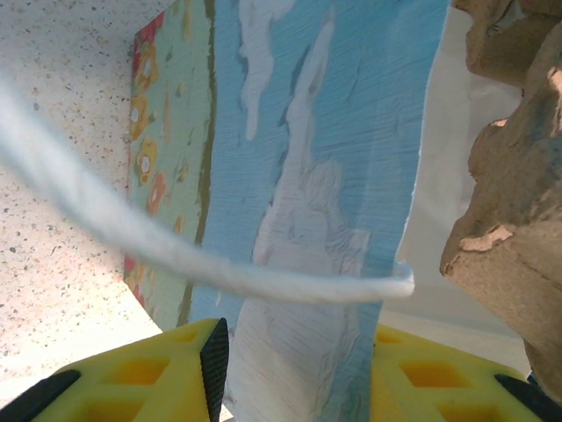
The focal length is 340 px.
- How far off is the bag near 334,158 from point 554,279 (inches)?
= 2.3
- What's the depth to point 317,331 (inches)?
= 3.3
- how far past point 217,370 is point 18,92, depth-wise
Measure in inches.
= 6.4
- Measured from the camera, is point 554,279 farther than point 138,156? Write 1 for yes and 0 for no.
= 0
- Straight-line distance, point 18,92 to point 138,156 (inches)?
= 3.7
